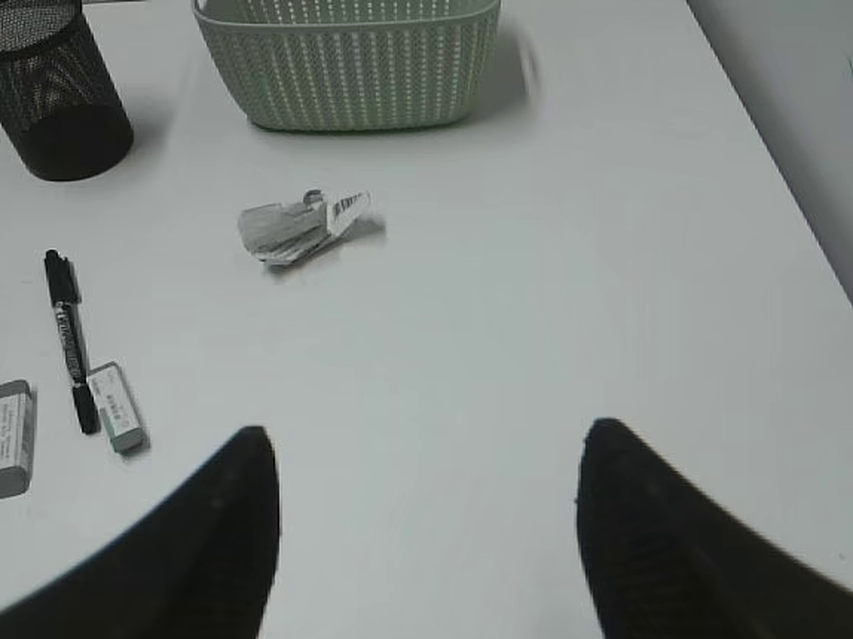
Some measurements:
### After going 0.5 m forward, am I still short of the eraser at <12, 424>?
No.

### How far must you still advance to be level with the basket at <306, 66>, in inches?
Around 14.8 in forward.

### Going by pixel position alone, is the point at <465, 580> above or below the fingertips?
The point at <465, 580> appears below the fingertips in the camera image.

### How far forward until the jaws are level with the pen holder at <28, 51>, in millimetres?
That'd be 346 mm.

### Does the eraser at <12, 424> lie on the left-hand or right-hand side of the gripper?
Left, judging by the image.

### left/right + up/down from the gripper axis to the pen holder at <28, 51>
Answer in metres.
Move the gripper 0.219 m left and 0.045 m up.

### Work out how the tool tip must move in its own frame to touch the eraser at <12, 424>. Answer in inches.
The TCP reaches the eraser at <12, 424> after a tool-frame translation of 8.0 in left, 4.6 in down and 8.5 in forward.

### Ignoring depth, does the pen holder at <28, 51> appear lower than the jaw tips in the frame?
No.

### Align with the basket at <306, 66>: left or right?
My answer: left.

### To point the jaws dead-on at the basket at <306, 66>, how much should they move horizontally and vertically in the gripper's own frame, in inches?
To center the basket at <306, 66> on the tool axis, the gripper moves 2.7 in left and 1.4 in up.

